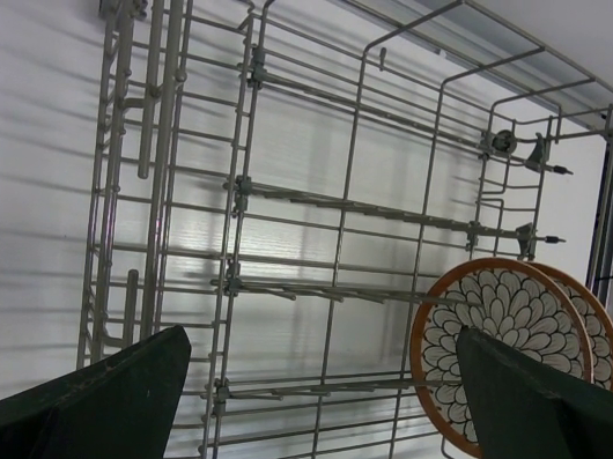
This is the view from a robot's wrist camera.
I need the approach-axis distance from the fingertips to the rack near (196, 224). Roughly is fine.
22cm ahead.
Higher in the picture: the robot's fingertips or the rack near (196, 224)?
In the picture, the rack near (196, 224) appears higher than the robot's fingertips.
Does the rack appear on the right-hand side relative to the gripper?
Nope.
